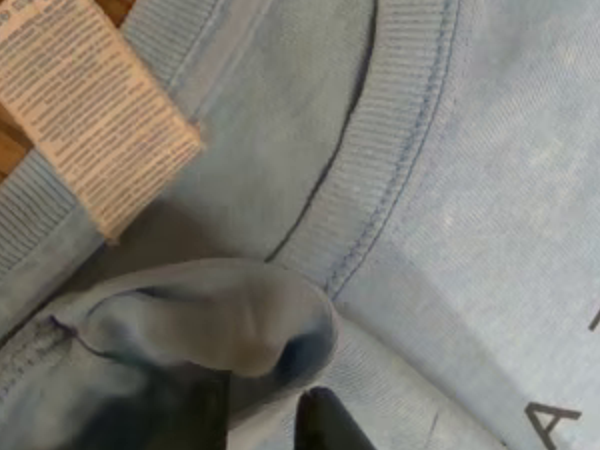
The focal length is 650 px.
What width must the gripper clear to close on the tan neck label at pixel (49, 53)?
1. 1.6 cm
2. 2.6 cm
2
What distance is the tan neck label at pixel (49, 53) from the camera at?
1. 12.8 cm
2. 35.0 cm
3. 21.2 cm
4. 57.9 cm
1
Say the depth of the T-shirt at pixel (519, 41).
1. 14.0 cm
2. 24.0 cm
1
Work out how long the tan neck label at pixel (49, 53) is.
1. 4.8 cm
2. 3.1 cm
1
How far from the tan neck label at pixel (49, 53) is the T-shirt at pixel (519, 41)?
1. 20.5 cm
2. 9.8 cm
2
